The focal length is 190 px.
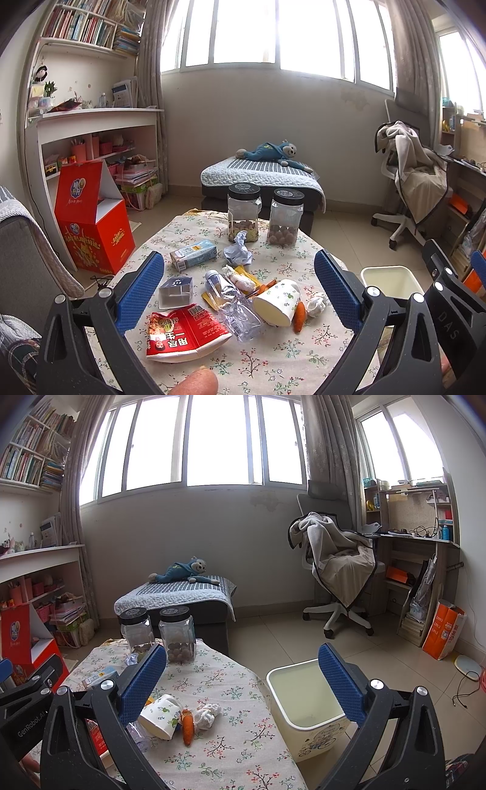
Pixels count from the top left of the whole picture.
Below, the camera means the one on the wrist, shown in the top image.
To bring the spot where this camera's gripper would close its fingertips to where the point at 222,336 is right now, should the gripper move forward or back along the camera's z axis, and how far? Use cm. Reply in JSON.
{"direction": "forward", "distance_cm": 11.6}

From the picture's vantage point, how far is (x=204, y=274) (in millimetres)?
430

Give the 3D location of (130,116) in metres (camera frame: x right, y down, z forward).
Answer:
(-0.675, -0.523, 0.934)

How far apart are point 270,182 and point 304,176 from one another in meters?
0.179

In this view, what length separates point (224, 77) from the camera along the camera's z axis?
117.1 cm

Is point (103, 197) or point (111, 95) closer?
point (103, 197)

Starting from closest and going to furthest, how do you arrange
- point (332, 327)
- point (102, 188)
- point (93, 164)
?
point (332, 327), point (93, 164), point (102, 188)

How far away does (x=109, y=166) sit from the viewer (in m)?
1.104

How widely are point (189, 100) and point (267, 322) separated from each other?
1.473 metres

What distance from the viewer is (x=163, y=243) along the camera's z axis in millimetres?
534

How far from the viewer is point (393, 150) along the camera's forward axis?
0.929 meters

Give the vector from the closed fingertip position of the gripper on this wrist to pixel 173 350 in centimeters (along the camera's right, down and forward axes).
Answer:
(-10.5, 20.2, 8.3)

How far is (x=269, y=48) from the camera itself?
41.69 inches

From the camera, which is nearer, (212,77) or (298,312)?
(298,312)

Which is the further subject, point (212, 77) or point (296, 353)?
point (212, 77)

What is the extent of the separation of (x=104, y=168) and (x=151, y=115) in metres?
0.740

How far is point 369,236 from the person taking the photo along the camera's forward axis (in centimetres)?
105.0

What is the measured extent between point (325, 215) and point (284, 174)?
27.72 inches

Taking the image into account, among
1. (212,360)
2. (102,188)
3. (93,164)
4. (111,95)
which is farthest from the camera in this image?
(111,95)

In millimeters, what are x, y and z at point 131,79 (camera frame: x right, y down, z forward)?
(-833, -943, 1048)

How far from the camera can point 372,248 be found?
91.8cm

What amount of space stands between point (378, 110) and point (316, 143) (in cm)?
63.5

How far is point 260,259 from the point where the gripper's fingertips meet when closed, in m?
0.388

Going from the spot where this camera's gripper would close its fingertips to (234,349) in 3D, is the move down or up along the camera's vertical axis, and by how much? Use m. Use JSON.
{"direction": "down", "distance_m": 0.225}

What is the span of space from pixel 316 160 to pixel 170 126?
118.1cm

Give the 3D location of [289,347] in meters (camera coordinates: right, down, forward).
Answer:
(0.091, 0.264, 0.254)

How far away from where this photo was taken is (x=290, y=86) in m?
1.130
